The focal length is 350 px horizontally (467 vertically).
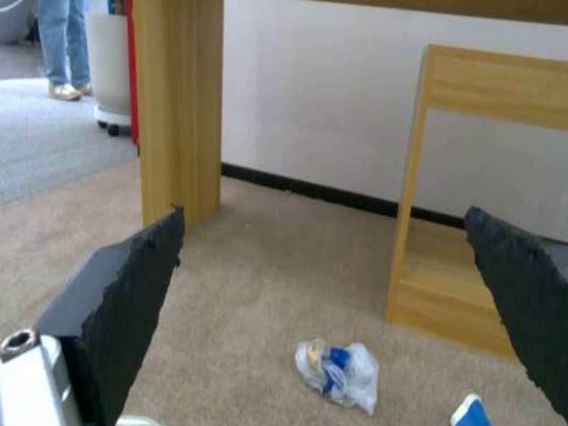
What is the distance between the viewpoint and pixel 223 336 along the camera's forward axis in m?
0.728

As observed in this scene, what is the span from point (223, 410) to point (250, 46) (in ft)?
3.680

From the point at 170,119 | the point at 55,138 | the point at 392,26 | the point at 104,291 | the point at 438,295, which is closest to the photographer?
the point at 104,291

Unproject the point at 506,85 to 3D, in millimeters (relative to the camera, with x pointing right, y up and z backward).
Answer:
(424, 182, -633)

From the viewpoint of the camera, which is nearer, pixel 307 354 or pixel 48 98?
pixel 307 354

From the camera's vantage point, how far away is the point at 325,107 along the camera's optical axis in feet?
4.459

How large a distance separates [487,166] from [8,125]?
2.331 meters

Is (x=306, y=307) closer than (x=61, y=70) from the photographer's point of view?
Yes

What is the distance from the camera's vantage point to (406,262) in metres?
0.849

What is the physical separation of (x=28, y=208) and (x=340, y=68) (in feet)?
3.706

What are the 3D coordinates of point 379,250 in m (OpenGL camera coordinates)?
(0.313, -0.092, -1.104)

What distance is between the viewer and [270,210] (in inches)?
51.09

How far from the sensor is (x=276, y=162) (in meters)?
1.467

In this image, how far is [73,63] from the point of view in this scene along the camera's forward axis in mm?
2700

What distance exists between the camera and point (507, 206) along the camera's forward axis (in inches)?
47.31

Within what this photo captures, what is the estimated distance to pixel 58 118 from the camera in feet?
7.093

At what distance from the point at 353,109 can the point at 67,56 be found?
2423 millimetres

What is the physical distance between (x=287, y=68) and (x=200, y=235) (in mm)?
631

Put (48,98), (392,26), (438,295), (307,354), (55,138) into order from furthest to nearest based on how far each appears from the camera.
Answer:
(48,98), (55,138), (392,26), (438,295), (307,354)

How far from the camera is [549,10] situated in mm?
832

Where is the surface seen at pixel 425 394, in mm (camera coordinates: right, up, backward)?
(272, -261, -638)

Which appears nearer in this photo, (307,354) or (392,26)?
(307,354)

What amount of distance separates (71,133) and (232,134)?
100.6 centimetres
